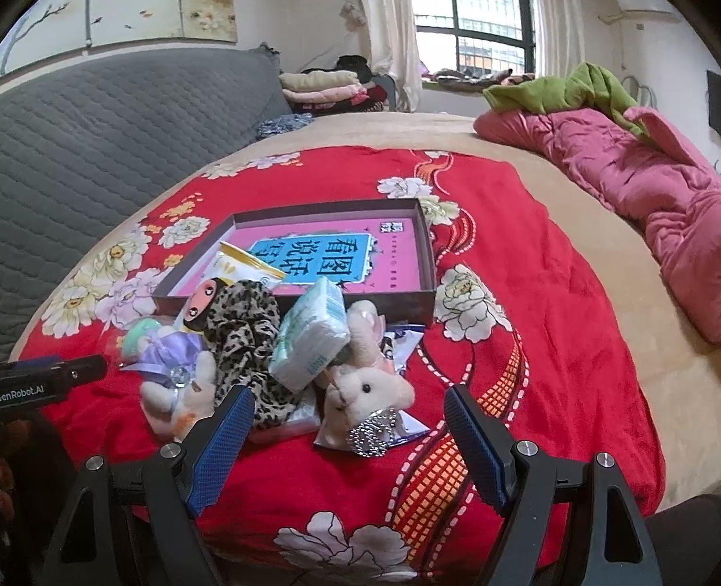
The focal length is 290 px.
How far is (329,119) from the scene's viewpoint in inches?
57.50

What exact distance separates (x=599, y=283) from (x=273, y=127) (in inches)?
59.15

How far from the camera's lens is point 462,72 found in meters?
2.403

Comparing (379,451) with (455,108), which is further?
(455,108)

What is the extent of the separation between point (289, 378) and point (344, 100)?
77.67 inches

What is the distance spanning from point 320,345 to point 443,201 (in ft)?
1.253

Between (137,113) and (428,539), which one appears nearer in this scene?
(428,539)

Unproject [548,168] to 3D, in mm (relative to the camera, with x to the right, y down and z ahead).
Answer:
(561, -381, 695)

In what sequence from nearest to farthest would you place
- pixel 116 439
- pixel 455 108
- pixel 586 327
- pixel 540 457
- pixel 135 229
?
pixel 540 457 < pixel 116 439 < pixel 586 327 < pixel 135 229 < pixel 455 108

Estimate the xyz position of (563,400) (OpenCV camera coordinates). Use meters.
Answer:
(0.163, 0.082, 0.182)

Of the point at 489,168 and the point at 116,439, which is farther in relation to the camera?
the point at 489,168

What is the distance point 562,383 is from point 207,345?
0.291m

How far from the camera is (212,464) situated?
69 millimetres

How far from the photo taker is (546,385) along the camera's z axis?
0.187 meters

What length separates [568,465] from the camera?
6.0 cm

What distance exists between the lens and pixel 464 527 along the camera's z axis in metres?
0.127

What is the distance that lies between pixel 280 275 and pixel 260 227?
0.242 meters

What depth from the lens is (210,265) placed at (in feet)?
0.816

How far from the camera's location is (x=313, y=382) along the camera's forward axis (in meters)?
0.185

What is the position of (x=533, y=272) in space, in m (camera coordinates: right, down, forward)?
(0.209, -0.027, 0.311)

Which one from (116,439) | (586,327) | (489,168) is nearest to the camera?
(116,439)

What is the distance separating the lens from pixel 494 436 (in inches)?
2.99

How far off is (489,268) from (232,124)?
4.207ft
